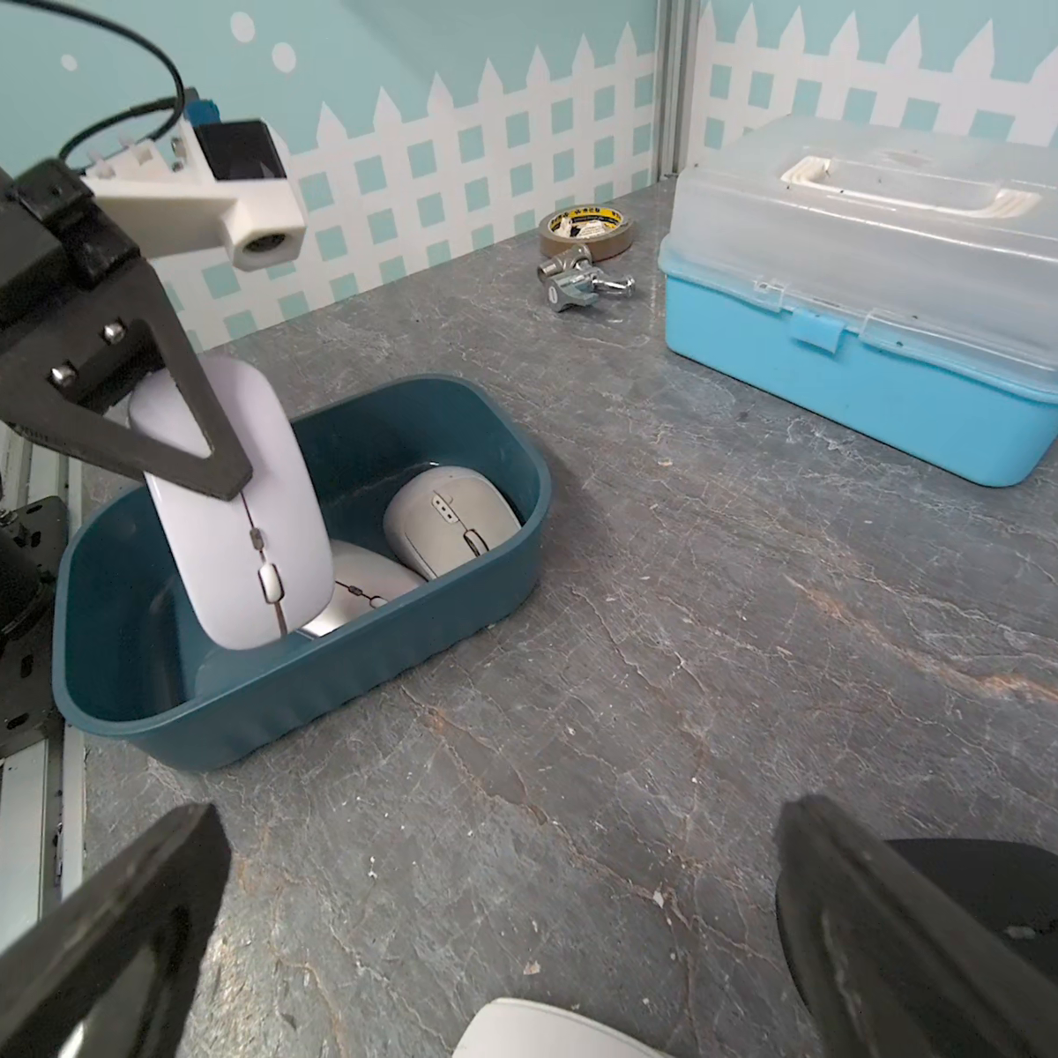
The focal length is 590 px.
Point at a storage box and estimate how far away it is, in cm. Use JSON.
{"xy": [933, 284], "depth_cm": 31.6}
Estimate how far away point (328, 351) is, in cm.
55.6
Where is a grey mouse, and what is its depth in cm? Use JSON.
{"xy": [375, 578], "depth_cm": 32.4}
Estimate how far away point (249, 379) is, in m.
0.231
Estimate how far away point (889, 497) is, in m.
0.355
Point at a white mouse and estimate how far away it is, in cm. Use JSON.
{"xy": [451, 516], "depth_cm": 33.0}
